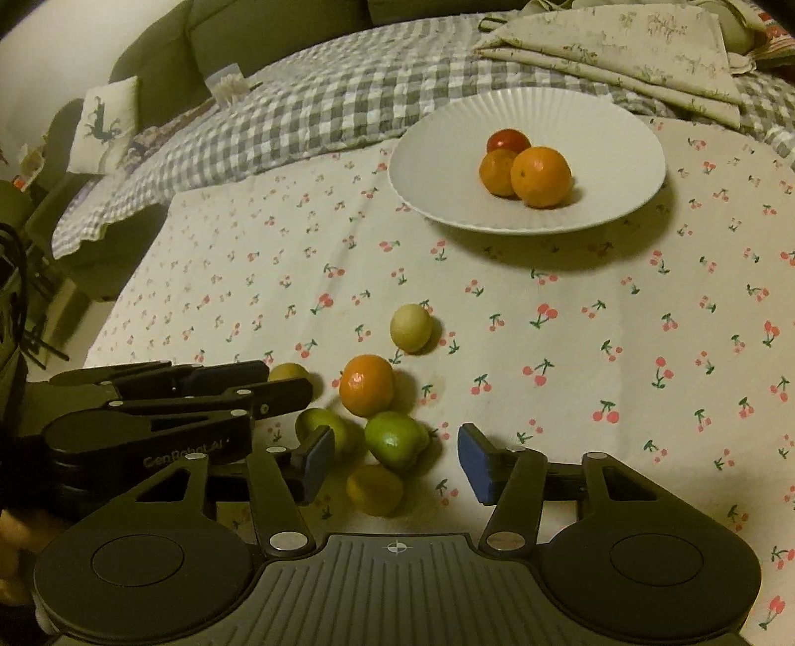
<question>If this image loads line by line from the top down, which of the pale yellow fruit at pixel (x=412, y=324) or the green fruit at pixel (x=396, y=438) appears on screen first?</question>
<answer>The pale yellow fruit</answer>
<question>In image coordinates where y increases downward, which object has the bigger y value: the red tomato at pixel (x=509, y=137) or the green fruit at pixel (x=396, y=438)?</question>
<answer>The green fruit</answer>
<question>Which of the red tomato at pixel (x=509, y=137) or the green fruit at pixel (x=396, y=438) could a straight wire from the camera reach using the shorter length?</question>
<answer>The green fruit</answer>
